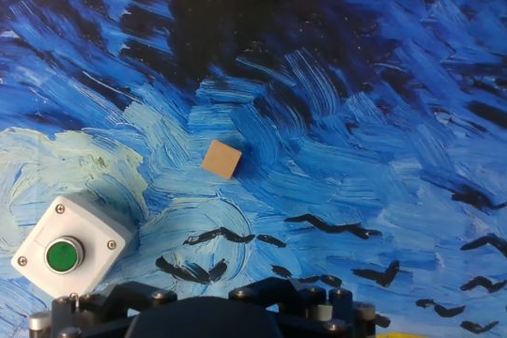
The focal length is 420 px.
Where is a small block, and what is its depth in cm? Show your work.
Location: (222, 156)
Edge pixels: (207, 153), (235, 166)
Size in the image = sqrt((235 - 207)**2 + (166 - 153)**2) = 31 px
Real size ~ 3.0 cm
Depth = focal length * real size / size in the image = 420 * 3.0 / 31 = 40.6 cm
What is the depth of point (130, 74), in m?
0.424
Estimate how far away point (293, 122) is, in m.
0.427
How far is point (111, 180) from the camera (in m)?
0.423
